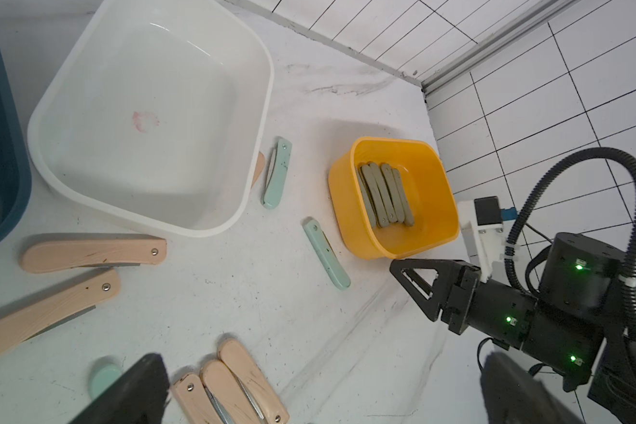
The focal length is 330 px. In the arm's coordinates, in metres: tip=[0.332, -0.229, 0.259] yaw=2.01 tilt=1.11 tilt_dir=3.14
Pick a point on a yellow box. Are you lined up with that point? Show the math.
Yellow box: at (395, 240)
Spot straight below the gripper: (121, 363)
Error right in the picture ≈ 0.355 m
Error up in the picture ≈ 0.161 m
Picture right, in the arm's axes = (cos(yaw), sin(yaw)) = (cos(2.01), sin(2.01)) = (-0.425, 0.905)
Picture up, in the arm's axes = (-sin(yaw), cos(yaw)) = (-0.905, -0.425)
Move = error right · picture right + error up · picture up = 0.355 · (-0.425, 0.905) + 0.161 · (-0.905, -0.425) = (-0.297, 0.253) m
Goal = tip + move = (0.332, -0.229) + (-0.297, 0.253) = (0.035, 0.024) m
Length of the move = √((-0.297)² + 0.253²) = 0.390 m
Lined up (within 0.02 m)? 0.390 ≥ 0.02, so no
